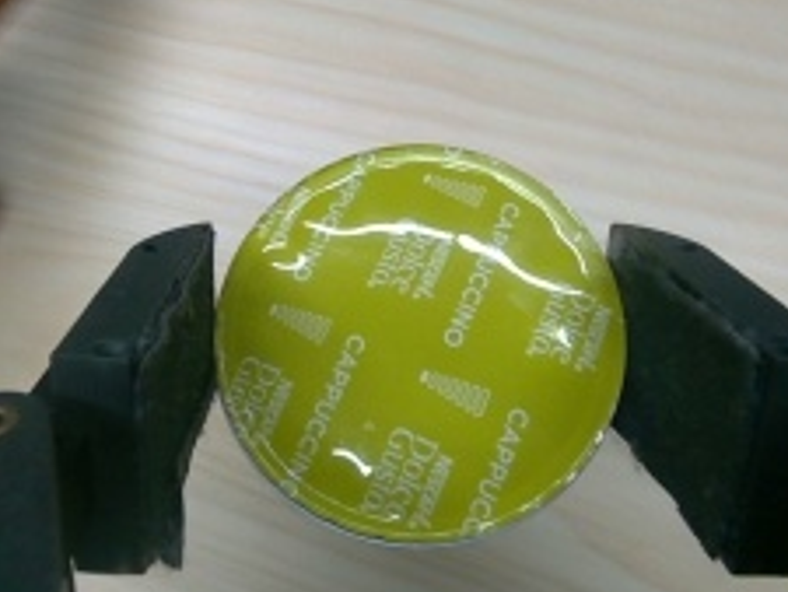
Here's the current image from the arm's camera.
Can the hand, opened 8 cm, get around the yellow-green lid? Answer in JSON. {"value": true}
